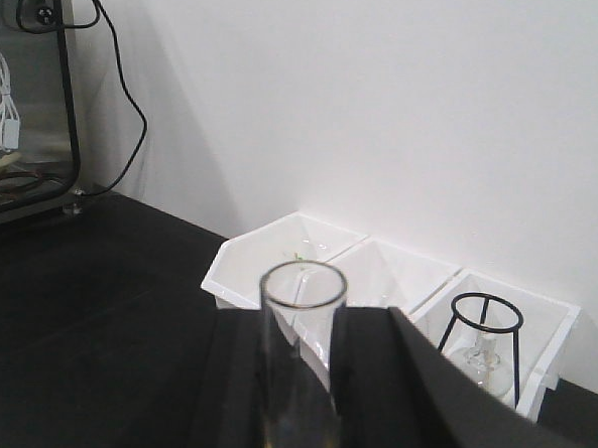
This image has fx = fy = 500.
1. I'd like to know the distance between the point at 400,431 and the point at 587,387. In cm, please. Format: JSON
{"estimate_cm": 72.5}
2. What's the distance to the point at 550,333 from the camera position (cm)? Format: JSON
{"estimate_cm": 64.2}
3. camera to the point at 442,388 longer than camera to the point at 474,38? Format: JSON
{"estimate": false}
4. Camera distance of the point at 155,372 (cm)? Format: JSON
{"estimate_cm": 66.8}
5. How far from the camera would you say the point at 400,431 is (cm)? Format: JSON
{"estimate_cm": 7.8}
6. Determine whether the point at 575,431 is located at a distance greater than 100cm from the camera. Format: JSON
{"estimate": false}
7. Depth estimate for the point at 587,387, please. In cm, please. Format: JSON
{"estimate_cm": 67.4}
